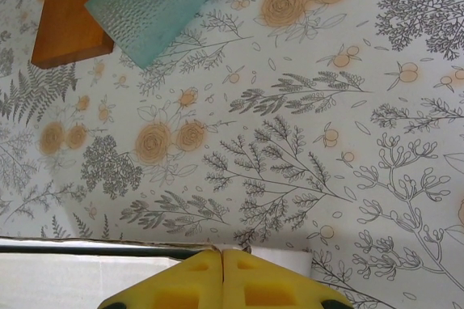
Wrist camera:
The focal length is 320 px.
Say whether the arm needs to shift left or right to align with the teal textured cup at <148, 6>.
Answer: With respect to the fingers, the teal textured cup at <148, 6> is located on the left.
gripper to the brown wooden board at <67, 26>: go left or go right?
Answer: To grasp the brown wooden board at <67, 26>, the jaws have to slide left.
So how far away from us is the brown wooden board at <67, 26> in this picture?
Answer: The brown wooden board at <67, 26> sits 380 millimeters from the camera.
How far is the teal textured cup at <148, 6> beyond where the jaws currently end, along the gripper axis?
Answer: In the gripper's forward direction, the gap from the tips to the teal textured cup at <148, 6> measures 225 millimeters.
